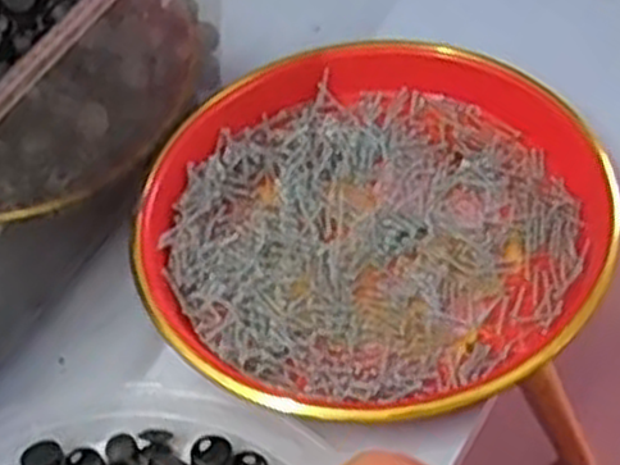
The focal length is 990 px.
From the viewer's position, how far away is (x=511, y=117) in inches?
20.01

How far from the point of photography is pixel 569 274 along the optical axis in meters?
0.45

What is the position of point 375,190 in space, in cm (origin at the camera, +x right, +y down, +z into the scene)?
(3.3, -2.1, 49.5)

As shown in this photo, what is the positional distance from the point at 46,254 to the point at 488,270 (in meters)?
0.20

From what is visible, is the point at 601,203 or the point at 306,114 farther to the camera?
the point at 306,114

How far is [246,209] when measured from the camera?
49.2cm

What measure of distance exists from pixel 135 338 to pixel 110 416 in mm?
40

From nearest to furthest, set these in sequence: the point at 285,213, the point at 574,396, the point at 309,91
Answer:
the point at 285,213 < the point at 309,91 < the point at 574,396

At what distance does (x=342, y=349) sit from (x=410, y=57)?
0.17 m

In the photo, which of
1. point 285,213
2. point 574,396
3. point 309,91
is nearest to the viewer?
point 285,213

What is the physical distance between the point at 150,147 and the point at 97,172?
0.04m

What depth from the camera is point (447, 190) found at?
0.49 metres

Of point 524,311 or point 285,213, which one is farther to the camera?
point 285,213

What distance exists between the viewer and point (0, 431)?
16.83 inches

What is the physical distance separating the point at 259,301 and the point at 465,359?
97 millimetres

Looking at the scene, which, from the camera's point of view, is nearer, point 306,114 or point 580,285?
point 580,285

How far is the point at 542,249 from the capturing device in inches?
18.04

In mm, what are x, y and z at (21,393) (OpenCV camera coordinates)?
(-127, 71, 443)

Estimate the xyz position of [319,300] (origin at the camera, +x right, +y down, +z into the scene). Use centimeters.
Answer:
(0.5, 3.1, 45.1)

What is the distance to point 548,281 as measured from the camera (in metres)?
0.45

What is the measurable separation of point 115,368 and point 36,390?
3.7 cm

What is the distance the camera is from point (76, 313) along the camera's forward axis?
1.578ft

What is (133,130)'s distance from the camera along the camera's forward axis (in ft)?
1.58
